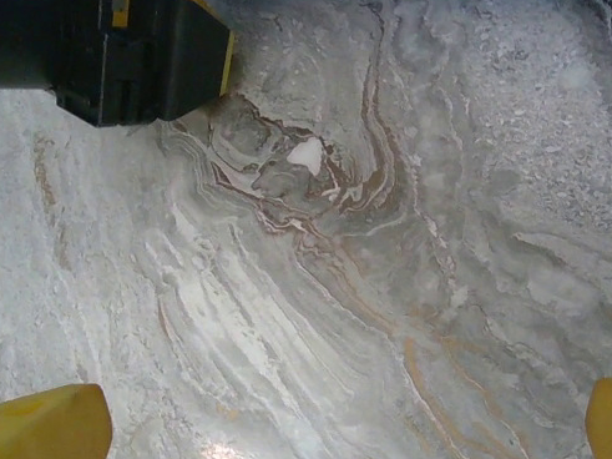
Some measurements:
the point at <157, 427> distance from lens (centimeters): 24
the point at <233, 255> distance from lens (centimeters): 25
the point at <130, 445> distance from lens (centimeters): 24
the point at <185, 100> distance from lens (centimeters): 25
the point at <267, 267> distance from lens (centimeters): 24
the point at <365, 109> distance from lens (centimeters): 24
